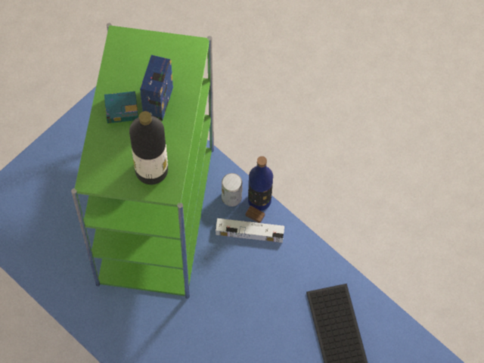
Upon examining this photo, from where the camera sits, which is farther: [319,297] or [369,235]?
[369,235]

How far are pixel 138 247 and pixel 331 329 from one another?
0.65m

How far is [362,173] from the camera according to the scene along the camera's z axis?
5388 millimetres

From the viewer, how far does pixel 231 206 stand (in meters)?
4.32

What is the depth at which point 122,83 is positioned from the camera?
3683 mm

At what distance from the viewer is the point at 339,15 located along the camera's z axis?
568.6cm

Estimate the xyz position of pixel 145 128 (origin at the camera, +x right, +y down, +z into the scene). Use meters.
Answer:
(-0.237, -0.131, 3.313)

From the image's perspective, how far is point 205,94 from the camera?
3940 mm

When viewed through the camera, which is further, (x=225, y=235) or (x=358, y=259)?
(x=358, y=259)

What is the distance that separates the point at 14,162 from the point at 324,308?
1110mm

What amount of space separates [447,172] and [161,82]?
2.16 m

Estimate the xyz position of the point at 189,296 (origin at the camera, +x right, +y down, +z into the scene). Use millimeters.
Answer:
(-163, 356, 4187)

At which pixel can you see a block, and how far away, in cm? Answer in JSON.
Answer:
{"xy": [255, 214], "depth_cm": 429.6}

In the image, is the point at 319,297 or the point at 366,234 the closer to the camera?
the point at 319,297

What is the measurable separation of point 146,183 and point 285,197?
6.027ft

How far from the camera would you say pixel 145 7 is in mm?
5693

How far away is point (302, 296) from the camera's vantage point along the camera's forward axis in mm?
4205

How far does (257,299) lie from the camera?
4199mm
